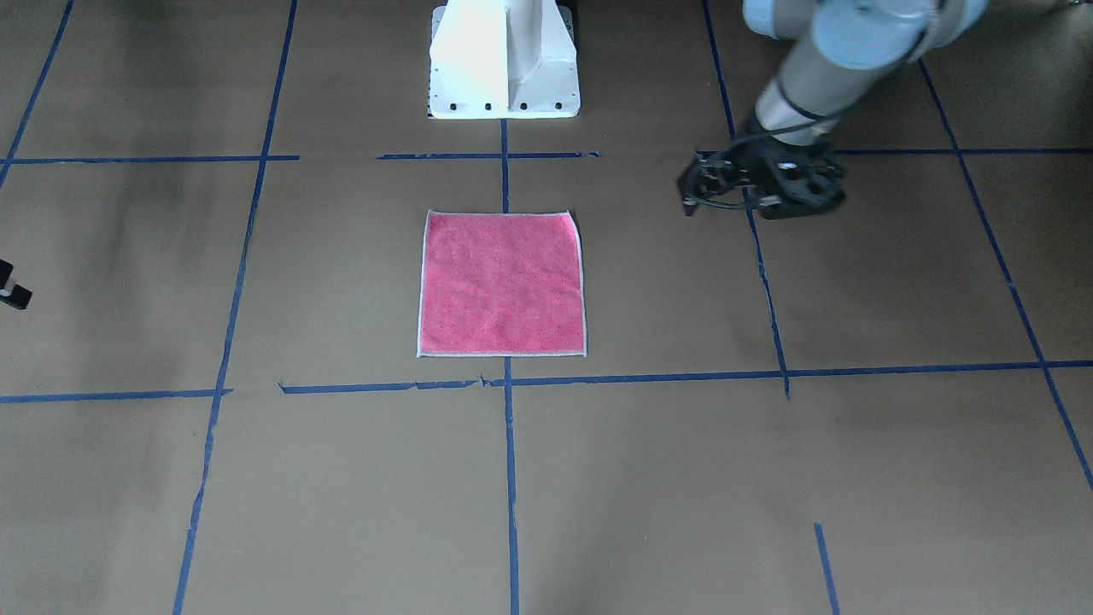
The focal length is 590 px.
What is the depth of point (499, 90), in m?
1.023
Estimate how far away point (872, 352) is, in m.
0.880
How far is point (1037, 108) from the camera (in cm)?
109.9
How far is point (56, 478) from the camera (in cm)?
75.6
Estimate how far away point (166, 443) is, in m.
0.782
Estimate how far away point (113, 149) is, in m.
0.968
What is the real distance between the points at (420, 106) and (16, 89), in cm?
68.4
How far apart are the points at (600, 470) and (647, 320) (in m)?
0.233
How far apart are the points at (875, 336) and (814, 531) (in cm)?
31.2
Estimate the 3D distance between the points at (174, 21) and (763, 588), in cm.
134.1
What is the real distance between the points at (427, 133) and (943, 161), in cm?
89.8
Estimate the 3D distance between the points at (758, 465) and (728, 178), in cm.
39.3
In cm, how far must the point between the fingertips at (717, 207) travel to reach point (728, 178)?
9.2
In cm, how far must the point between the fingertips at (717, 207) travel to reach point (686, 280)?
17.5
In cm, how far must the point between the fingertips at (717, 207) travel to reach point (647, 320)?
20.3
